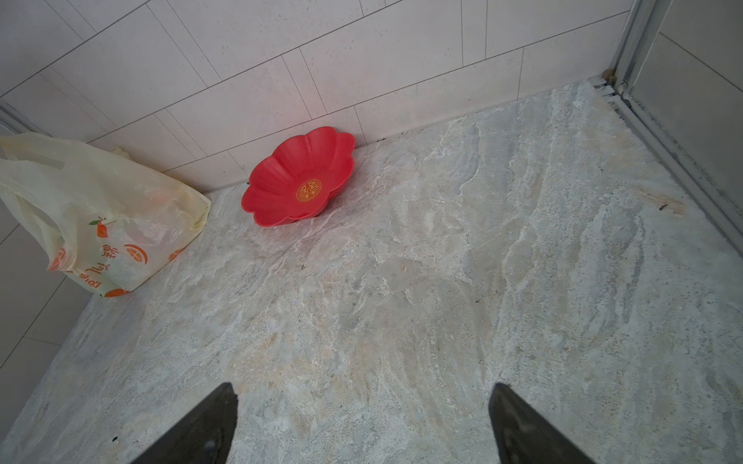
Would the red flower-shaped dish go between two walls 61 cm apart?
Yep.
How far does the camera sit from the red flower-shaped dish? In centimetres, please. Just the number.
59.0
